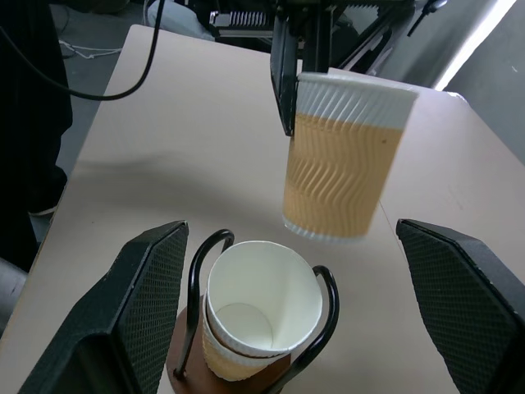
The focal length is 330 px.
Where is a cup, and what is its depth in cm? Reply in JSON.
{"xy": [350, 118], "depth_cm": 15.3}
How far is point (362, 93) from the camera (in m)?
0.15
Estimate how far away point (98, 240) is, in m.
0.31
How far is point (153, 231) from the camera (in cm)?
8.9
